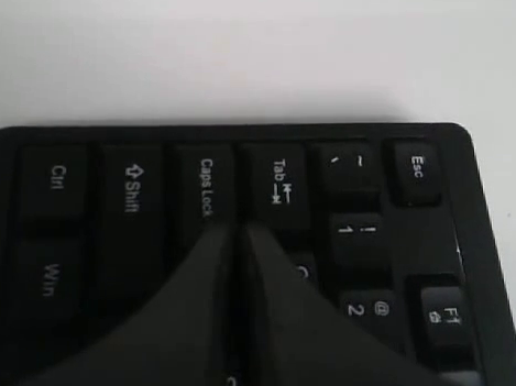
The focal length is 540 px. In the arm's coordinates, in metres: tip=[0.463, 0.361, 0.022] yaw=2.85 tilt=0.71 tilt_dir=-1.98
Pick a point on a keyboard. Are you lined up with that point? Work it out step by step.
Keyboard: pixel (74, 221)
Going straight down, the gripper lands at: (220, 296)
Gap right in the image ≈ -0.038 m
Gap up in the image ≈ 0.016 m
Image right, in the arm's axes = (cos(yaw), sin(yaw)) = (cos(2.85), sin(2.85)) = (-0.958, 0.287)
Image up, in the arm's axes = (-sin(yaw), cos(yaw)) = (-0.287, -0.958)
Move = gap right × image right + gap up × image up = -0.038 × (-0.958, 0.287) + 0.016 × (-0.287, -0.958) = (0.032, -0.026) m
New position = tip + move = (0.463, 0.361) + (0.032, -0.026) = (0.495, 0.335) m
Distance to move = √(0.032² + (-0.026)²) = 0.041 m
Lined up (within 0.02 m)? 0.041 ≥ 0.02, so no
